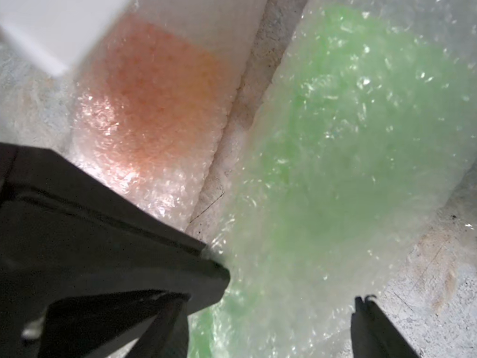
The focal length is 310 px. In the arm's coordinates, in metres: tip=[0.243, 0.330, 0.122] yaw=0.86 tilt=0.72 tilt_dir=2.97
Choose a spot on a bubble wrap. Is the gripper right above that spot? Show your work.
Bubble wrap: pixel (159, 79)
Going straight down, the gripper lands at: (339, 251)
Gap right in the image: about -0.091 m
Gap up in the image: about 0.096 m
Image right, in the arm's axes = (cos(yaw), sin(yaw)) = (cos(0.86), sin(0.86)) = (0.652, 0.758)
Image up, in the arm's axes = (-sin(yaw), cos(yaw)) = (-0.758, 0.652)
Move = gap right * image right + gap up * image up = -0.091 * (0.652, 0.758) + 0.096 * (-0.758, 0.652) = (-0.132, -0.006) m
New position = tip + move = (0.243, 0.330) + (-0.132, -0.006) = (0.111, 0.324) m
Length of the move = sqrt((-0.132)^2 + (-0.006)^2) = 0.132 m
Lined up (within 0.02 m)? 0.132 >= 0.02, so no
